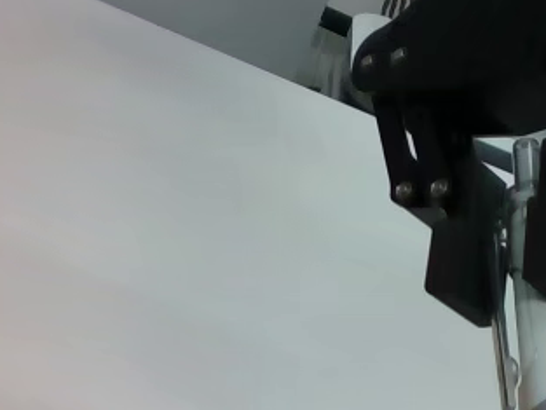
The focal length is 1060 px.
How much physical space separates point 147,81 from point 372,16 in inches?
65.71

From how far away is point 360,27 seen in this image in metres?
2.200

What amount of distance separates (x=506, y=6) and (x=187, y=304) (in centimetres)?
28.4

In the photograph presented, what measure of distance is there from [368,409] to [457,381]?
0.063m

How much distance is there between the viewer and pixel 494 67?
228mm

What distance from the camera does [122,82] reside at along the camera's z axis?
2.051 feet

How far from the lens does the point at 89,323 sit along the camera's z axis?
0.449 m

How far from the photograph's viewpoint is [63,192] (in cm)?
51.7

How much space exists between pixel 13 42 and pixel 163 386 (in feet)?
0.871

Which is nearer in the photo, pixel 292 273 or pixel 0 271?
pixel 0 271

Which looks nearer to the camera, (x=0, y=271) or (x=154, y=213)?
(x=0, y=271)

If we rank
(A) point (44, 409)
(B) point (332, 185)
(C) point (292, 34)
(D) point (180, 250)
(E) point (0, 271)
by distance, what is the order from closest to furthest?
(A) point (44, 409), (E) point (0, 271), (D) point (180, 250), (B) point (332, 185), (C) point (292, 34)

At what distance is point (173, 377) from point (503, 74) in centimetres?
25.2

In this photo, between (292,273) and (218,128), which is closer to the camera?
(292,273)

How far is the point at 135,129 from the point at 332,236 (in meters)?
0.122

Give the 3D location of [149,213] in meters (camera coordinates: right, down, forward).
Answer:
(-0.061, 0.004, 0.528)

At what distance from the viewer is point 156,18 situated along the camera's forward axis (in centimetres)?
78.5

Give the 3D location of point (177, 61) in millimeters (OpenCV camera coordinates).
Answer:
(-59, -89, 671)

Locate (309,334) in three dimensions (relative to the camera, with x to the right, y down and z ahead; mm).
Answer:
(17, 61, 496)

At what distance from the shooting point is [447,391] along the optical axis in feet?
1.642

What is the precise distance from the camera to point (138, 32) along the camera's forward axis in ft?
2.247

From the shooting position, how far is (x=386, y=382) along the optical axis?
0.489 meters

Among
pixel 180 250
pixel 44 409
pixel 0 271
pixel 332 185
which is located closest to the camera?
pixel 44 409
